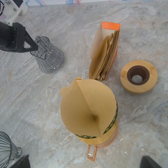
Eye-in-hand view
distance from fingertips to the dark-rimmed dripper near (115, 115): 4.2 inches
